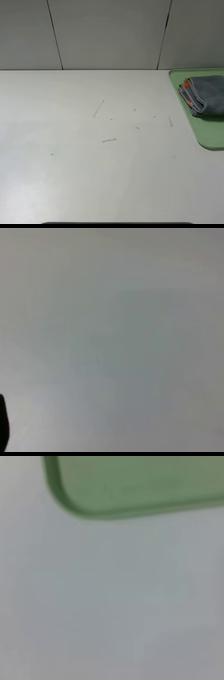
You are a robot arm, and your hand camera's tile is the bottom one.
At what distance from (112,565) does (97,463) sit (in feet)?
0.258

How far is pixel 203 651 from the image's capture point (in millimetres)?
346

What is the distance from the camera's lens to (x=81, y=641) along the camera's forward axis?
13.72 inches

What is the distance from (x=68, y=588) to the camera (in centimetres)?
33.6

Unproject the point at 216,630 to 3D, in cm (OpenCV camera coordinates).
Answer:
(8.4, 5.0, 34.0)

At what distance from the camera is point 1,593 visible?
0.340 metres

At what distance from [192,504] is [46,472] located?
111 millimetres

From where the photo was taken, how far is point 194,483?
30.7 centimetres

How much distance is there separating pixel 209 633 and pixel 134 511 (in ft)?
0.382

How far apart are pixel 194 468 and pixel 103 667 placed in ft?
0.582

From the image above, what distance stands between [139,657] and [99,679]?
40 mm

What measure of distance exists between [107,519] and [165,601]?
8.0 cm

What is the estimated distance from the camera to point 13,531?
32.4 centimetres

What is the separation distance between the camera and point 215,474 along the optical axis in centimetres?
30.5

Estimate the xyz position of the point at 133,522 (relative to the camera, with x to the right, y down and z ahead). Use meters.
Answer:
(0.016, -0.035, 0.318)

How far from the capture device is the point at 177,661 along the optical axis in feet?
1.146

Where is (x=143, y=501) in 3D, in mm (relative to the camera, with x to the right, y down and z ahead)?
(24, -50, 313)

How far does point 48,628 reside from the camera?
0.347 m
